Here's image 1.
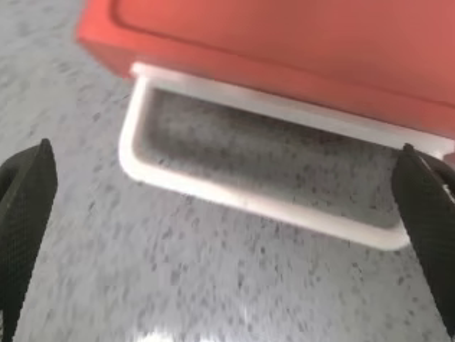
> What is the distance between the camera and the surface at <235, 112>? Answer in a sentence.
I'd say 27.3cm.
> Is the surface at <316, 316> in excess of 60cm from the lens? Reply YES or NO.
NO
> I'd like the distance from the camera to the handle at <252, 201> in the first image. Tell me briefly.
Around 22.5cm.
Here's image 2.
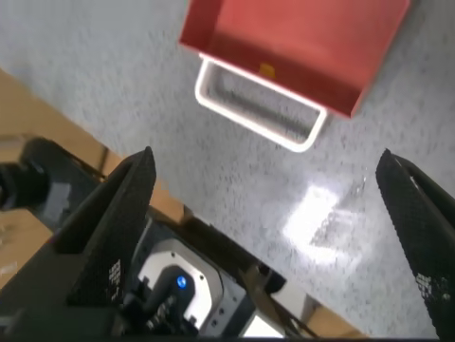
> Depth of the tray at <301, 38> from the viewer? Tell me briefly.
Depth: 33.0cm.
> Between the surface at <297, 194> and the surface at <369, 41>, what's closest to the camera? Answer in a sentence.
The surface at <369, 41> is closer to the camera.
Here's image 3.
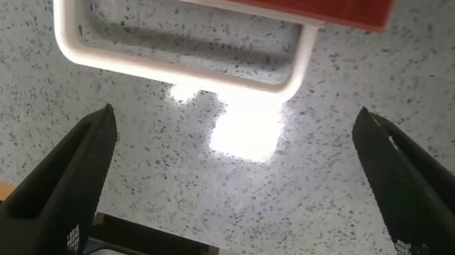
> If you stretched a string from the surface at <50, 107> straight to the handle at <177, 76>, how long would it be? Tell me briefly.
Estimated: 12.9cm.
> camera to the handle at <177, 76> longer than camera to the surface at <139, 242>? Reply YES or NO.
NO
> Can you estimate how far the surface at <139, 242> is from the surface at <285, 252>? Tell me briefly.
About 18.2cm apart.
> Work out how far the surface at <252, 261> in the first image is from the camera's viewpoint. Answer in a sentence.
Its depth is about 26.7cm.
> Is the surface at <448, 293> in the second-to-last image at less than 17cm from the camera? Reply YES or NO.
YES
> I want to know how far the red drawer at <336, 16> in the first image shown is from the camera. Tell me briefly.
Estimated at 19.9cm.
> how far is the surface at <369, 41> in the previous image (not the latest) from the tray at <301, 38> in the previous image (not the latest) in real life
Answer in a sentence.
The distance is about 6.9cm.
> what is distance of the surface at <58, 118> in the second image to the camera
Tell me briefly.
About 115.9cm from the camera.
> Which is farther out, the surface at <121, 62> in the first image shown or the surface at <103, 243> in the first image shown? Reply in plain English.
The surface at <103, 243> in the first image shown, I'd say.
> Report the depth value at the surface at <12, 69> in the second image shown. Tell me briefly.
Roughly 56.2cm.
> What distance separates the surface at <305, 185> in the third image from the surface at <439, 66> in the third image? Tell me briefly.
~12.0cm
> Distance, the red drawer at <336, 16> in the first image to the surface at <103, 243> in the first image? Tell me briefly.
Best guess: 17.6cm.
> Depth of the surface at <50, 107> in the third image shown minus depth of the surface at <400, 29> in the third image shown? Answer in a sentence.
It's 4.4cm farther away.
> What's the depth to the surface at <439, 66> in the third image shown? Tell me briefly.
Roughly 21.7cm from the viewpoint.
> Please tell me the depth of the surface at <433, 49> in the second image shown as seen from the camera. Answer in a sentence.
The camera is 27.8cm from the surface at <433, 49> in the second image shown.
